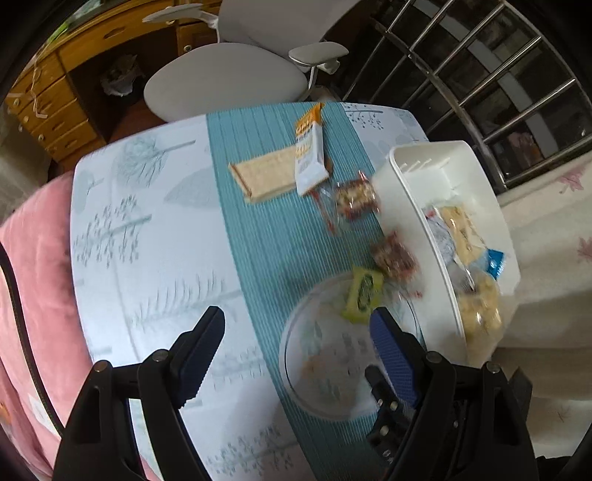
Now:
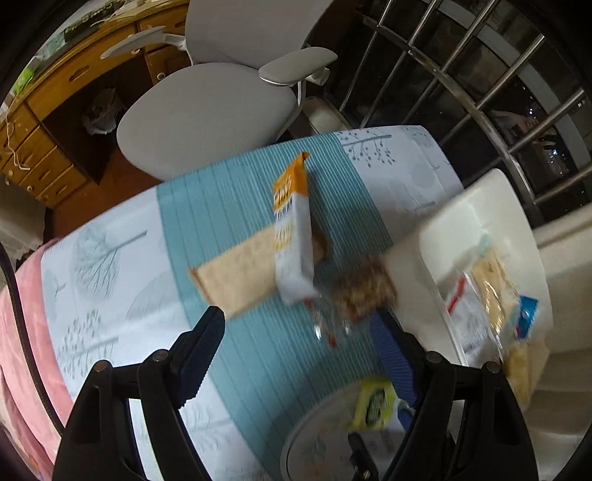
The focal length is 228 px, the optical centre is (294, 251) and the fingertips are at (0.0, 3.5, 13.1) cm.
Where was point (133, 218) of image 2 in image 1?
[183, 131]
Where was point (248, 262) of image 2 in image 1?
[275, 163]
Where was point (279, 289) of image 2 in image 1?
[296, 182]
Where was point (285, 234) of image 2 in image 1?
[305, 146]
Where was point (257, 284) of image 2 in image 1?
[281, 177]
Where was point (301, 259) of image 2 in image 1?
[317, 155]
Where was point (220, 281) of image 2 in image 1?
[254, 173]
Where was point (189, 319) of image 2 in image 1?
[222, 200]
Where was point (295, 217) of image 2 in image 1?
[314, 135]
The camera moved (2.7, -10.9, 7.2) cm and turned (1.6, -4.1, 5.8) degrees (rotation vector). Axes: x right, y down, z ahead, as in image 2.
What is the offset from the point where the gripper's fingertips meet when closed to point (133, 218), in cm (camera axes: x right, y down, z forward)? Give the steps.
Same point in image 1: (183, 131)
Lens distortion: too large to triangulate
Depth by eye ~ 20.6 cm
Right of the camera ~ -18.0 cm
Down from the camera ~ -3.7 cm
Offset = (right, down, depth) - fingertips = (-18.0, -3.7, 20.6) - (0.0, 3.5, 13.1) = (-18.0, -7.2, 7.5) cm
If I closed now, would that point be between the fingertips? no
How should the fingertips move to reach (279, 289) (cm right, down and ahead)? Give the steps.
Same point in image 1: (296, 182)
Lens distortion: small
Corrected for the turn = (296, 182) rotated by (-1.6, 4.1, -5.8) degrees = (306, 188)
Parallax in y = 188 - 289 = -101 px
Pixels from centre = 188 - 251 = -63 px
Depth = (focal length * move down - pixels from centre * move ahead) / parallax = (228 * (-10.9) - (-63) * 7.2) / (-101) = (-2485.2 - (-453.6)) / (-101) = -2031.6 / (-101) = 20.1 cm
Right of the camera = (x - centre x) * depth / focal length = (279 - 294) * 20.1 / 228 = -1.3 cm
Down from the camera = (y - centre y) * depth / focal length = (289 - 251) * 20.1 / 228 = 3.4 cm
Offset = (right, down, depth) - fingertips = (-1.3, 3.4, 20.1) - (0.0, 3.5, 13.1) = (-1.3, -0.1, 7.0) cm
If I closed now, would that point be between the fingertips? no
